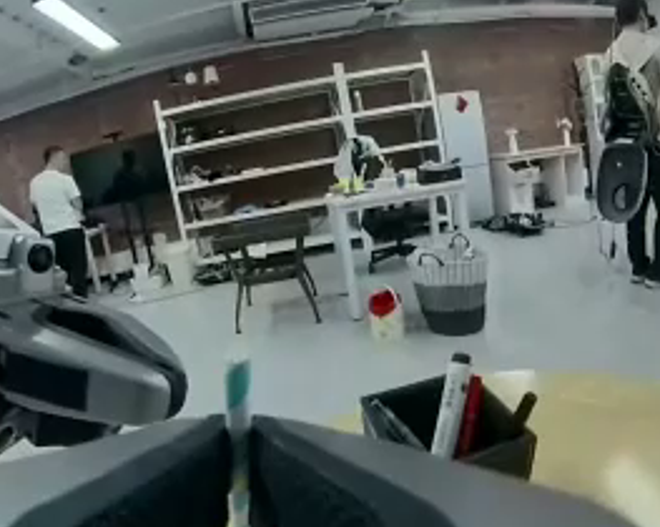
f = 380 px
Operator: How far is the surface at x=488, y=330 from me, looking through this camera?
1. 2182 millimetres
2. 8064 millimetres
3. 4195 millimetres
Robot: 1
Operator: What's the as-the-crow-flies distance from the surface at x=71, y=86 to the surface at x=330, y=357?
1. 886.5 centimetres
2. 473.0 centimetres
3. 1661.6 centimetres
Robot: 2
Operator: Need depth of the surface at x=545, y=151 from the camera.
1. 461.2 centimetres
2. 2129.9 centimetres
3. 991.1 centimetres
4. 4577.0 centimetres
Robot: 1
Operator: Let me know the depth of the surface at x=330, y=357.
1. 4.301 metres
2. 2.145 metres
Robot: 2
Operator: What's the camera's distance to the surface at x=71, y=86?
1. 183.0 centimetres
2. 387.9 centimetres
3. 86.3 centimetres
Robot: 2
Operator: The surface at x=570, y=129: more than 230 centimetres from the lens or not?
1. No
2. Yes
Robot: 2
